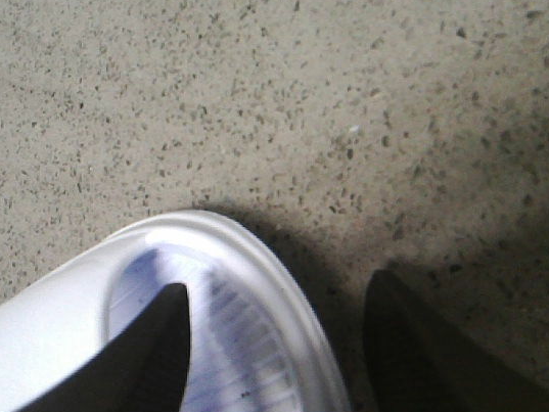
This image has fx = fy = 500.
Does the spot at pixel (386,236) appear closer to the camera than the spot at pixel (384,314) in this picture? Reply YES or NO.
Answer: NO
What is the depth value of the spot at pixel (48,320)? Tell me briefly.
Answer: The spot at pixel (48,320) sits about 5.3 in away.
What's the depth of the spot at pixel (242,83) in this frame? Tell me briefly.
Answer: Around 6.5 in.
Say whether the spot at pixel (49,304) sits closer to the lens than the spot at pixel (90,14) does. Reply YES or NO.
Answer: YES
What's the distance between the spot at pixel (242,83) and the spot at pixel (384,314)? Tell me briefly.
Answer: Close to 3.7 in.
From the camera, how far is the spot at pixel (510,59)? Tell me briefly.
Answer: About 4.8 in.
